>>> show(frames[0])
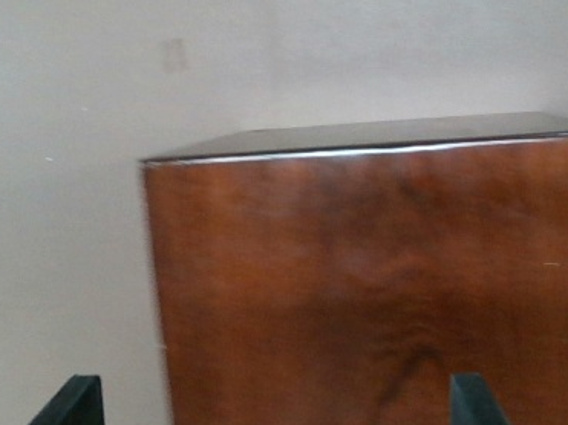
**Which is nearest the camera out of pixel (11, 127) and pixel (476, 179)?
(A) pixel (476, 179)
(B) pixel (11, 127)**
A

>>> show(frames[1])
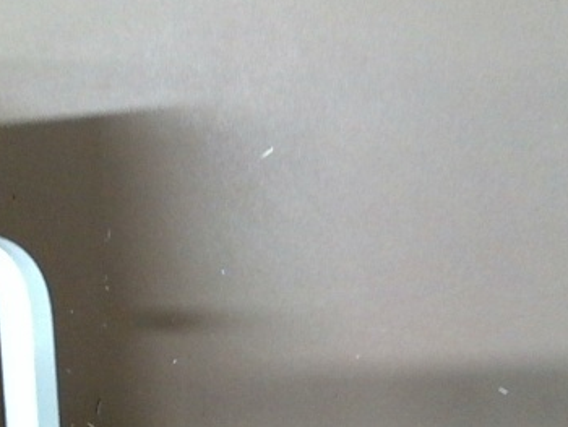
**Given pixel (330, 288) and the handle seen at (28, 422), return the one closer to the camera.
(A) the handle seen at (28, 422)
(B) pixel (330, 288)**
A

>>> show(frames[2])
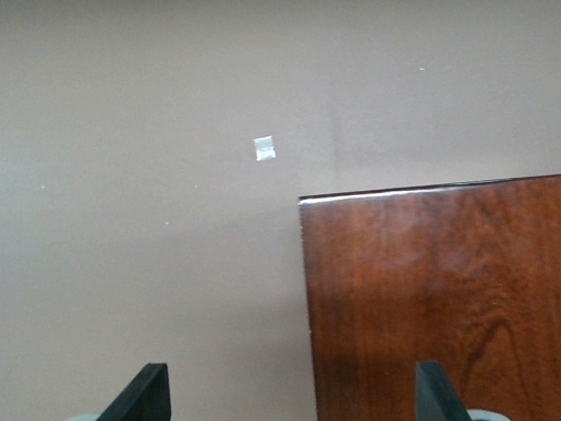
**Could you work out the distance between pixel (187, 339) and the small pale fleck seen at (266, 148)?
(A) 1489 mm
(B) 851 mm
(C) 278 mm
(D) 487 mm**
C

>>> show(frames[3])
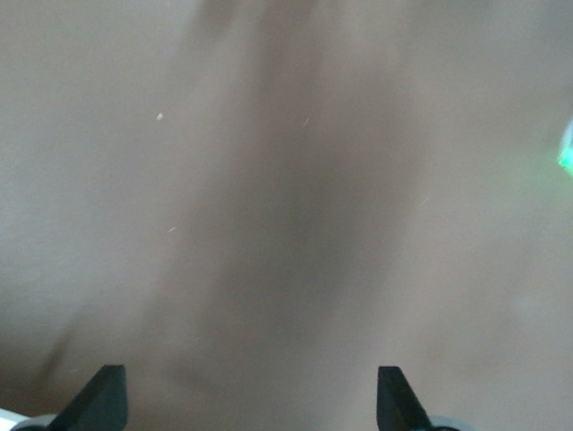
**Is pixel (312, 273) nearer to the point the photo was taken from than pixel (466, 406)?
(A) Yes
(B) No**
A

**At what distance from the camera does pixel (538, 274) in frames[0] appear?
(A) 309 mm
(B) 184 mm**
A

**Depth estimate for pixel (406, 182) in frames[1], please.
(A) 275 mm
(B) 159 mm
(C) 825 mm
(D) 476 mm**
A

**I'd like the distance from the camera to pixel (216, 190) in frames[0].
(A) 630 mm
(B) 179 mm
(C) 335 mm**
C

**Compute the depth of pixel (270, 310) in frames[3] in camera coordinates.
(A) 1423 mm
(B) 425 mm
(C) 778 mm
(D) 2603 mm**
B

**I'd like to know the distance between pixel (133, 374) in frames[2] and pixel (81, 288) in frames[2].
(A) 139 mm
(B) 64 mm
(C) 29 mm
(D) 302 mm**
A

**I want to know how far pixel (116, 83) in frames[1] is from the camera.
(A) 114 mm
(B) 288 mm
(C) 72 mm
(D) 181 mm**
B

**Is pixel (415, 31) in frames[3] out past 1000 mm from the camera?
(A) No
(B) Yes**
A

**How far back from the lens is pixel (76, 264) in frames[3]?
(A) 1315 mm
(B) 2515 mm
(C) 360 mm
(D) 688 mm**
C

